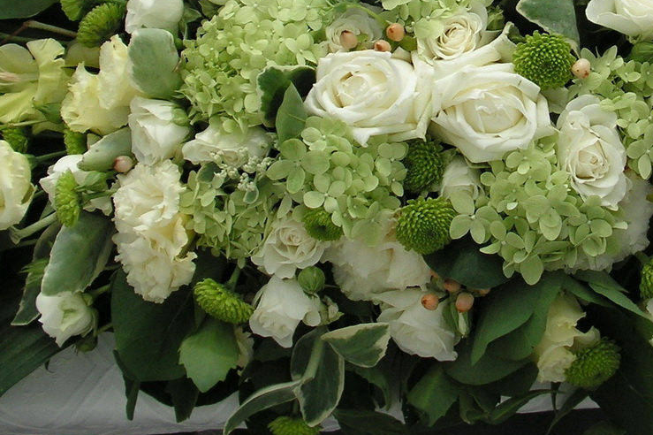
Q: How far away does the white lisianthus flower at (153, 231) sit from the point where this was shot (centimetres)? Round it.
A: 51 cm
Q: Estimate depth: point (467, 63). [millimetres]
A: 505 mm
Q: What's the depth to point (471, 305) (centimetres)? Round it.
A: 54 cm
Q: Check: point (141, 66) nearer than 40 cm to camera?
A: no
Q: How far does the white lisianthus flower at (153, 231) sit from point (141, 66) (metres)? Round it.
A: 0.08 m
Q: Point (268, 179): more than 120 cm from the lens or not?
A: no
